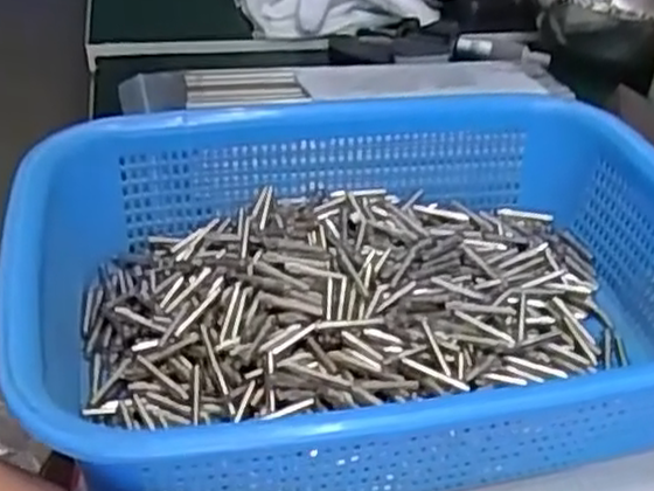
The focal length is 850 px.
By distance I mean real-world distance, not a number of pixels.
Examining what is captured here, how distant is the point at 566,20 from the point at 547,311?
30.9 centimetres

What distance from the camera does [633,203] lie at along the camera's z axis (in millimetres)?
413

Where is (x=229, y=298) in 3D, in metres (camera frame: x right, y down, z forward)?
(-0.042, 0.023, 0.369)

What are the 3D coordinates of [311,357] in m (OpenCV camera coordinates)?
(-0.007, 0.047, 0.351)

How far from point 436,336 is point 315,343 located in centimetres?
5.2

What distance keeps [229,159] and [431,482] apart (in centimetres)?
18.8

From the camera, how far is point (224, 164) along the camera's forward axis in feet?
1.371

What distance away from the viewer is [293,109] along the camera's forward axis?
16.33 inches

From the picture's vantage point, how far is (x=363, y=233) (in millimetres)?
404

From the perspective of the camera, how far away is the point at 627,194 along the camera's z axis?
1.362 feet

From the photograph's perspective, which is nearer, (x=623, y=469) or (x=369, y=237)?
(x=623, y=469)

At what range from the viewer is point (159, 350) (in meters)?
0.357

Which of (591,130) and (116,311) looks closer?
(116,311)

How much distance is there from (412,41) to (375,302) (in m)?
0.306

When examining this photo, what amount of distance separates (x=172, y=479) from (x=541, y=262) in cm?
22.5

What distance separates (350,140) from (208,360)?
141mm

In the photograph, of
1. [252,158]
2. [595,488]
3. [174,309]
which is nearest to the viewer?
[595,488]

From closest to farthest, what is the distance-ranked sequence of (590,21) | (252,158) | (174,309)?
1. (174,309)
2. (252,158)
3. (590,21)

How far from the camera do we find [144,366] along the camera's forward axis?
349mm

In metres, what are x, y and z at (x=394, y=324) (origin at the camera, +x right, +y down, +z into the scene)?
(0.028, 0.034, 0.357)

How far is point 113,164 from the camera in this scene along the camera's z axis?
15.74 inches

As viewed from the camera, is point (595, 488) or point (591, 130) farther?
point (591, 130)

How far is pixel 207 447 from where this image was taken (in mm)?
246
